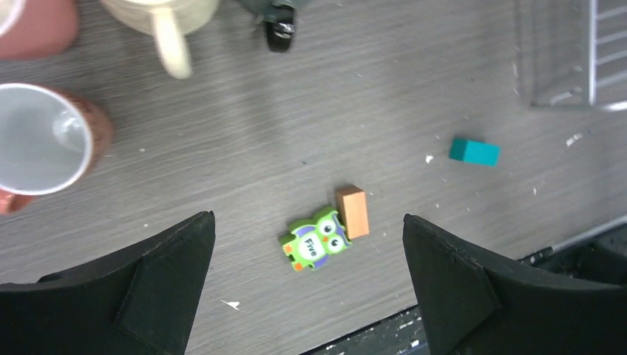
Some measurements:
forward gripper travel left to the orange brick at pixel (349, 195): 12.0 cm
claw tip to the teal block distance: 28.8 cm
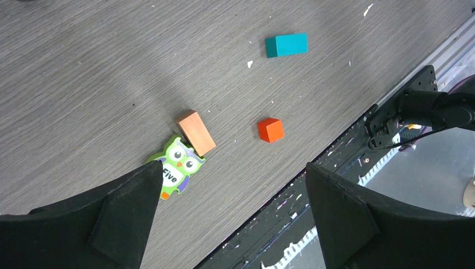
forward gripper travel left to the orange brick at pixel (269, 126): 13.5 cm
claw tip to the green owl distance: 15.3 cm
